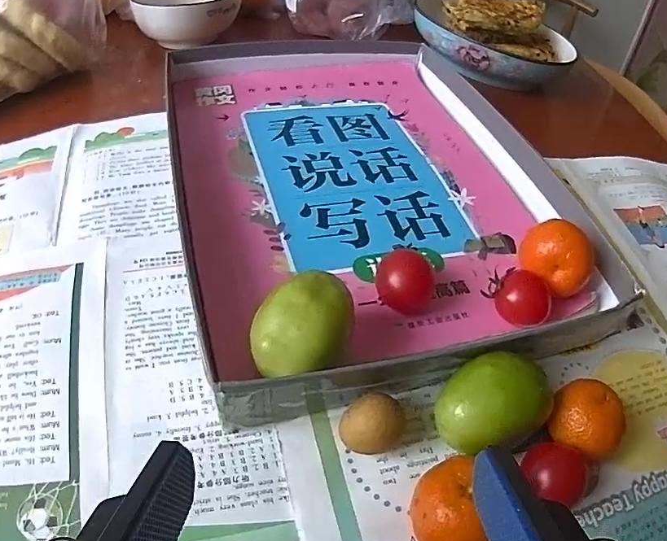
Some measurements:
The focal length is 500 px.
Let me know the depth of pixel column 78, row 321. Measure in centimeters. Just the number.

22.9

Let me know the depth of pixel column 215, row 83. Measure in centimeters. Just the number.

37.7

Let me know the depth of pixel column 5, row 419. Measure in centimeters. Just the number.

18.9

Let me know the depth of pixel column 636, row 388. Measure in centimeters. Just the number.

24.1

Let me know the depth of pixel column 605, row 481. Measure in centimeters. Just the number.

20.1

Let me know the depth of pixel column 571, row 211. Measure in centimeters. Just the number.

28.5

